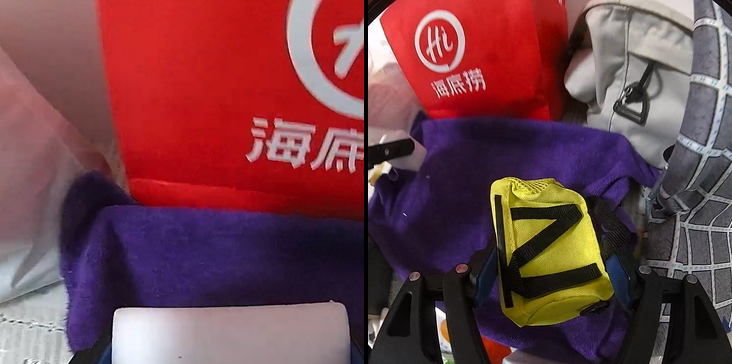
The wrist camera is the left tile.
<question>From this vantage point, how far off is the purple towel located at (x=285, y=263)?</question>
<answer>0.175 m</answer>
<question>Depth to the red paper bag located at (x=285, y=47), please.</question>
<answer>0.104 m</answer>
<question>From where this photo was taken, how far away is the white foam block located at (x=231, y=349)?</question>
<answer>0.082 m</answer>
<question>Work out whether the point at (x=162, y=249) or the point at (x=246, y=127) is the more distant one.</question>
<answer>the point at (x=162, y=249)</answer>
